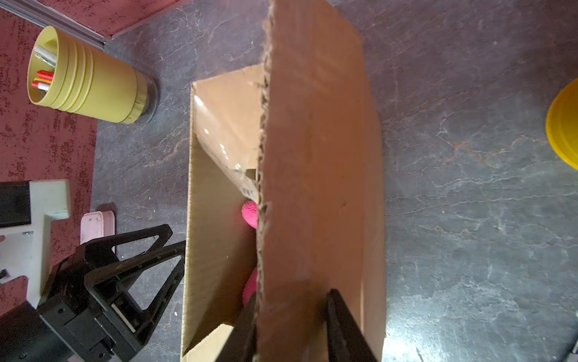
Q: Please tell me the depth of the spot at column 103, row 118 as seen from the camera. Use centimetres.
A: About 42.4 centimetres
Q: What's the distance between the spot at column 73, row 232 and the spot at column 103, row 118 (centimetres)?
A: About 35.2 centimetres
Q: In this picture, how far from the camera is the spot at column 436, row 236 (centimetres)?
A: About 23.9 centimetres
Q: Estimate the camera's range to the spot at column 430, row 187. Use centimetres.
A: About 24.3 centimetres
